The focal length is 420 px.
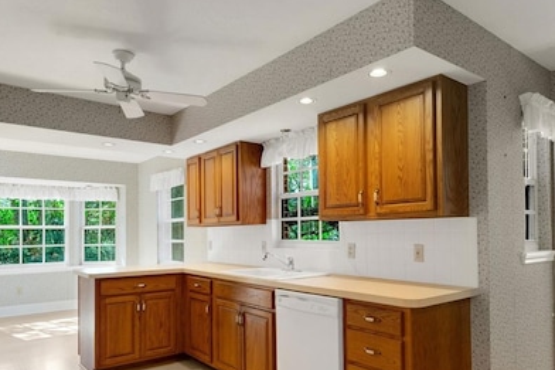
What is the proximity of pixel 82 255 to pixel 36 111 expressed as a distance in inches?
145

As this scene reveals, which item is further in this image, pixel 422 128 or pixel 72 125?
pixel 72 125

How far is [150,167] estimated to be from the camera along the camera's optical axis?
6.66 metres

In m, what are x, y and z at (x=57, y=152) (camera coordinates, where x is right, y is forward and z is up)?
(-3.06, 6.10, 0.42)

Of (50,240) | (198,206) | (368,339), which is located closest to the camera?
(368,339)

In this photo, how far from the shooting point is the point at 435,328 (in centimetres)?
217

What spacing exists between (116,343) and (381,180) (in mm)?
2660

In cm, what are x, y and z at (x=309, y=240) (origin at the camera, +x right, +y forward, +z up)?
(29, 375, -50)

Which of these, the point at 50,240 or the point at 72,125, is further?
the point at 50,240

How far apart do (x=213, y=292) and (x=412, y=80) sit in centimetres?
230

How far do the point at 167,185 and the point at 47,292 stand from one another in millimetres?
2655

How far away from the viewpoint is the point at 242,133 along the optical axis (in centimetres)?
385

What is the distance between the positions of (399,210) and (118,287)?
2.52 m

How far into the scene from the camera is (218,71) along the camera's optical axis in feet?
10.9

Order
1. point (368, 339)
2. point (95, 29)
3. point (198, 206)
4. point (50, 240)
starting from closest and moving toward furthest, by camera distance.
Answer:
point (368, 339) → point (95, 29) → point (198, 206) → point (50, 240)

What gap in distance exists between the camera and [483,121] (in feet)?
8.23

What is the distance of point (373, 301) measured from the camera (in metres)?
2.21

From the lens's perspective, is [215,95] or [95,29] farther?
[215,95]

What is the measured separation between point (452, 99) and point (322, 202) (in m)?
1.11

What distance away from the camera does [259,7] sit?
2.38m

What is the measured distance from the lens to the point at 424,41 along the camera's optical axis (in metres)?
2.14

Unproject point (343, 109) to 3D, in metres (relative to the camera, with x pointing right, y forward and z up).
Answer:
(0.46, 2.97, 0.50)

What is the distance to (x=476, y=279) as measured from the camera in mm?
2415
